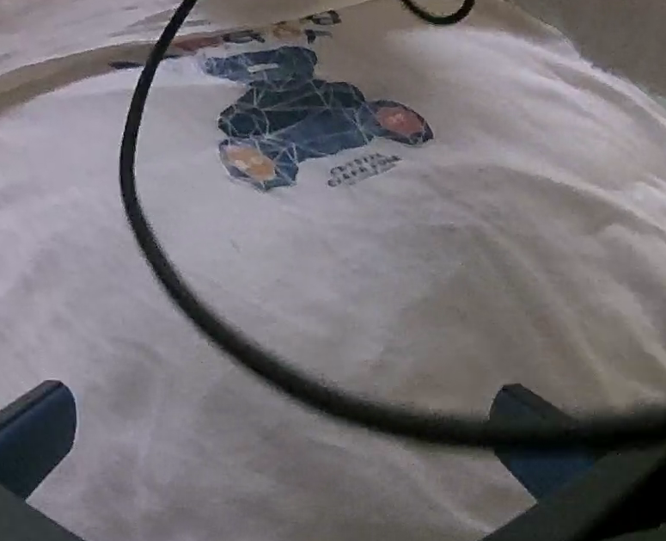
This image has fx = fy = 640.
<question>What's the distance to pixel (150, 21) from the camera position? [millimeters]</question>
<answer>372 mm</answer>
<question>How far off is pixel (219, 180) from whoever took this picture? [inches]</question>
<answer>10.4 in</answer>
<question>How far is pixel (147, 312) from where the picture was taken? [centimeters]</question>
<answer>20.8 cm</answer>
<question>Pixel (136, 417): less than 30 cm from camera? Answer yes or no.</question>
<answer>yes</answer>
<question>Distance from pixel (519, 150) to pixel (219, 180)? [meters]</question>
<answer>0.145 m</answer>
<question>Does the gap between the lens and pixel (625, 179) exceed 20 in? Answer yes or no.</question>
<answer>no</answer>
